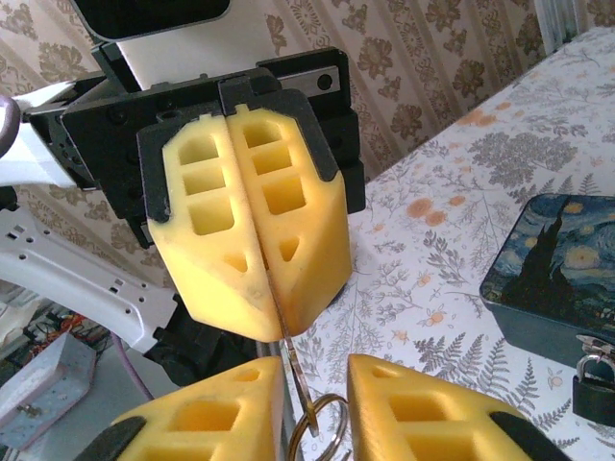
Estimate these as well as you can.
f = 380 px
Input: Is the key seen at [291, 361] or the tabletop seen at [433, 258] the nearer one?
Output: the key
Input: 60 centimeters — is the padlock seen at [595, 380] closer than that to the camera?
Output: yep
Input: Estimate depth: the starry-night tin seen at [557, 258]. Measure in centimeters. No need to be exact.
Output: 30 centimeters
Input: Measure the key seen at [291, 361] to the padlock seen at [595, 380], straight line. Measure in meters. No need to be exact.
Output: 0.29 meters
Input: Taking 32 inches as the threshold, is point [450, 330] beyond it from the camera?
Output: nope
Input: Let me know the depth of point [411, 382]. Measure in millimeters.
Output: 74 millimeters
